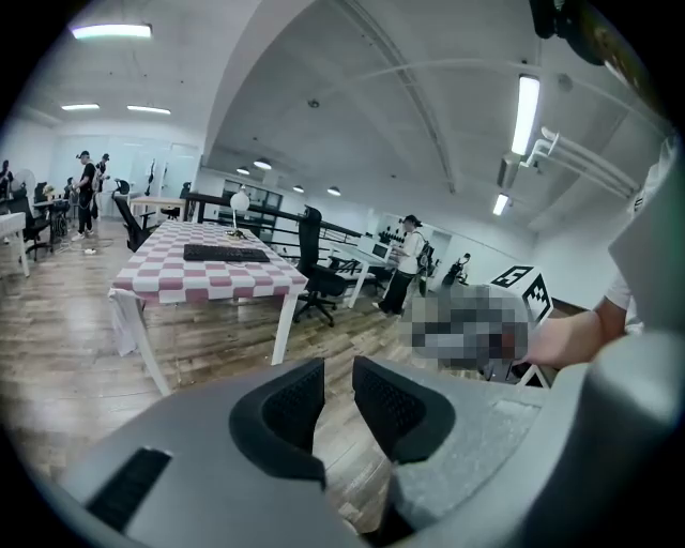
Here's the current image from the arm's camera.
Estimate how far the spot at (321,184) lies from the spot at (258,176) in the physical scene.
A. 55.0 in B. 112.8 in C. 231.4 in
B.

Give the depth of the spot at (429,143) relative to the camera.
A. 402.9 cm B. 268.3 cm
B.

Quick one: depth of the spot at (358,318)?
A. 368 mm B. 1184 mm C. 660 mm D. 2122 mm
D.

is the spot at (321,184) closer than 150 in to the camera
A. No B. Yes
A.

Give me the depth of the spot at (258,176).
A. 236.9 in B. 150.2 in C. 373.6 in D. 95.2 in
A.

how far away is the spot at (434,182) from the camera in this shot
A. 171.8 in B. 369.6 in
A.

